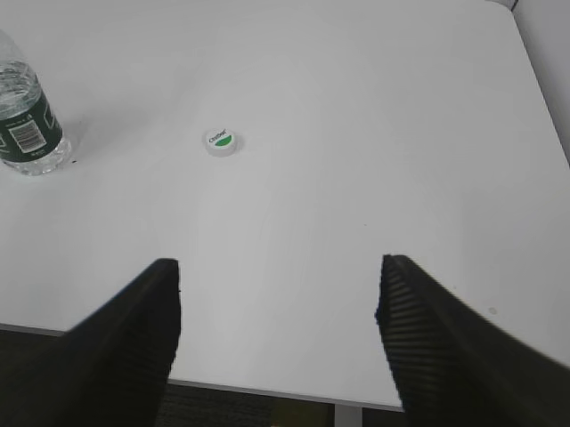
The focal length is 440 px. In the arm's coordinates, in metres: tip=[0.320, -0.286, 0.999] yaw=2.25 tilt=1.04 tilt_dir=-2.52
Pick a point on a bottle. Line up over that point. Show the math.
Bottle: at (27, 116)
Spot straight below the gripper: (246, 419)
Gap right in the picture ≈ -0.189 m
Gap up in the picture ≈ 0.217 m
Picture right, in the arm's axes = (cos(yaw), sin(yaw)) = (cos(2.25), sin(2.25)) = (-0.628, 0.778)
Picture up, in the arm's axes = (-sin(yaw), cos(yaw)) = (-0.778, -0.628)
Move = gap right · picture right + gap up · picture up = -0.189 · (-0.628, 0.778) + 0.217 · (-0.778, -0.628) = (-0.050, -0.283) m
Target = tip + move = (0.320, -0.286) + (-0.050, -0.283) = (0.270, -0.569) m
Length of the move = √((-0.050)² + (-0.283)²) = 0.287 m
Lined up already (within 0.02 m)? 0.287 ≥ 0.02, so no
